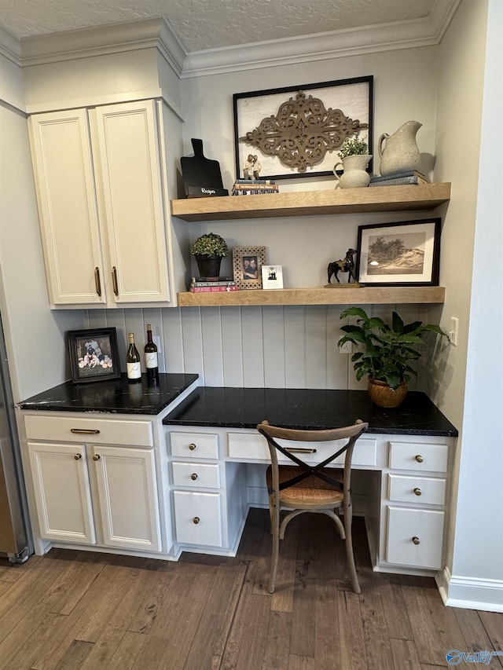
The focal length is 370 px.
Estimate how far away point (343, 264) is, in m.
2.025
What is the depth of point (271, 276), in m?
2.121
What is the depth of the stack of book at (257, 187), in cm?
197.8
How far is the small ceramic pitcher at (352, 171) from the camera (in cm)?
186.2
